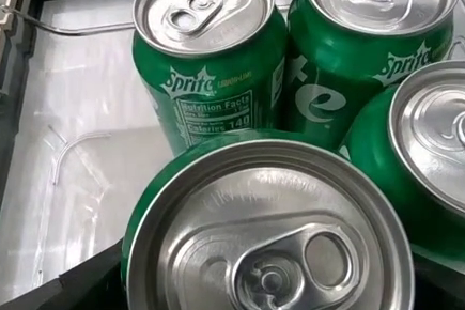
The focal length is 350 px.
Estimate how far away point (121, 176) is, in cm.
25.2
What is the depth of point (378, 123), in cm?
10.2
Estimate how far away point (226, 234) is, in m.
0.07
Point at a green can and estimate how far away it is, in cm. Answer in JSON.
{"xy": [210, 39], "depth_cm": 12.1}
